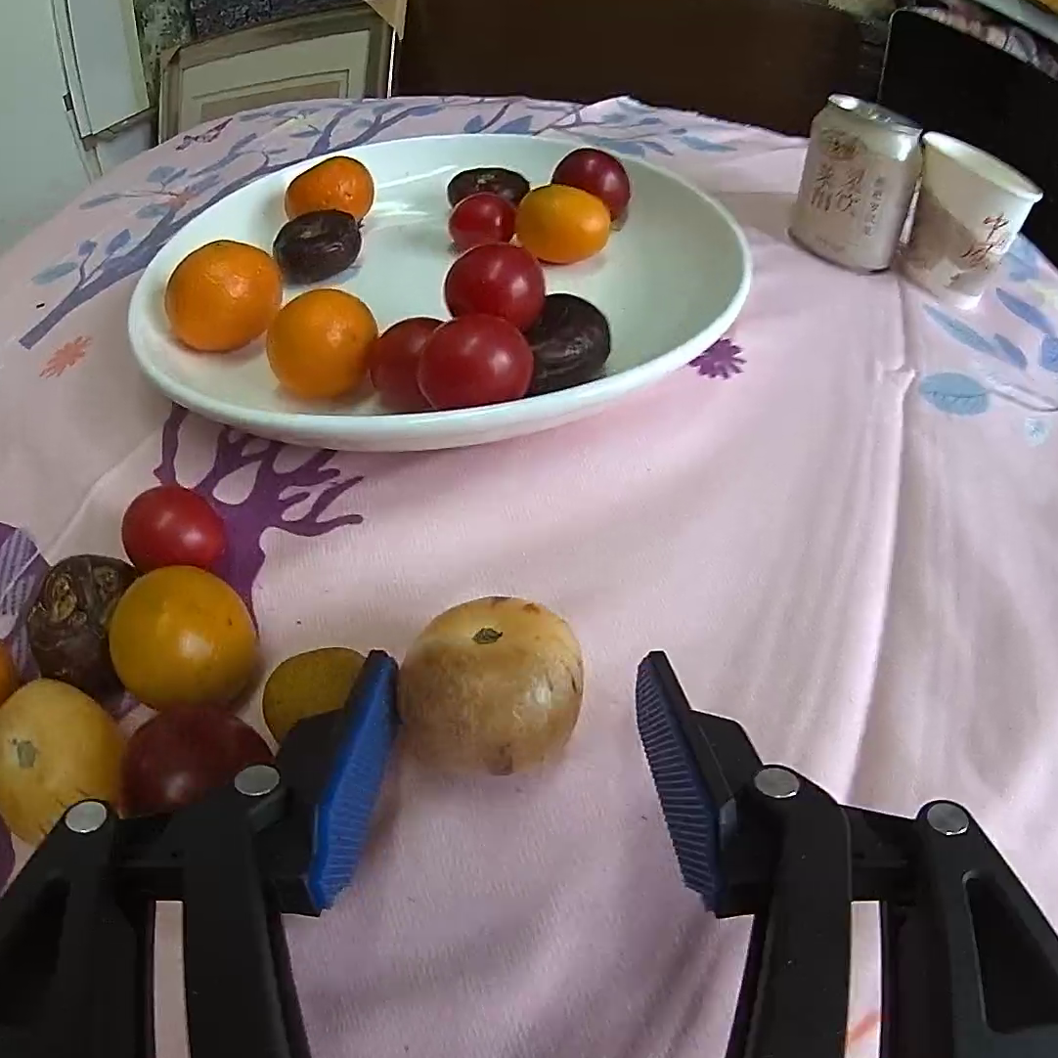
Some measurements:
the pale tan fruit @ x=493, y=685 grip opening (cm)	3.7
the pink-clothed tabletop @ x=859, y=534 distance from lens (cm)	16.4
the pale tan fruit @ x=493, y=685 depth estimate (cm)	10.6
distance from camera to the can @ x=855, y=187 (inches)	9.4
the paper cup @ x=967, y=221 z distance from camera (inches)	8.5
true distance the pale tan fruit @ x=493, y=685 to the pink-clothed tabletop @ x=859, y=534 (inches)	5.0
